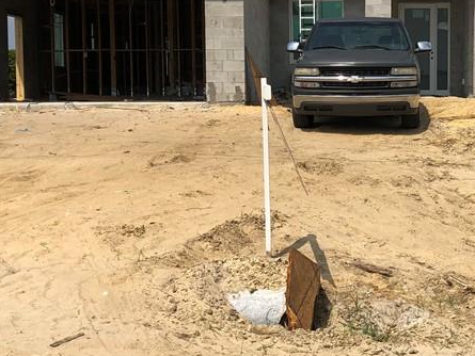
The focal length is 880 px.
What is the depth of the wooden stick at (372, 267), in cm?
575.0
